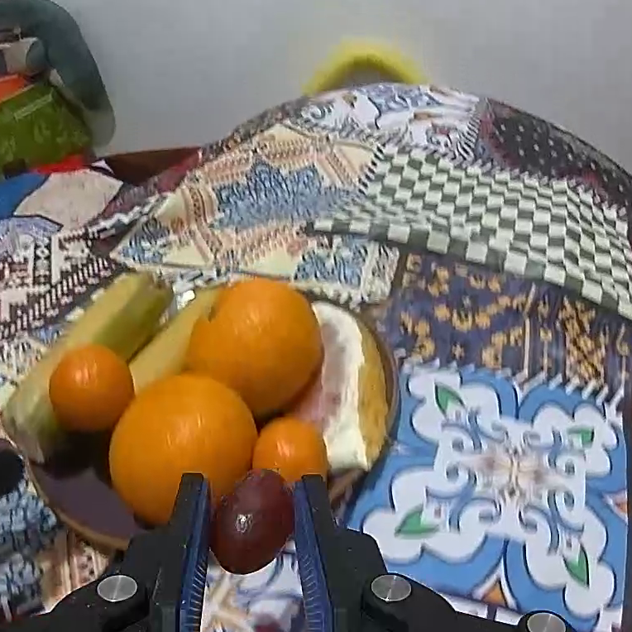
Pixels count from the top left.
Question: Which side of the plate at column 74, row 485 would you tap to send it away from the middle of the picture, left or right?
Answer: Right

Question: Once the photo is flipped left to right, which side of the frame holds the patchwork cloth at column 519, row 224, left or right?
Answer: Left

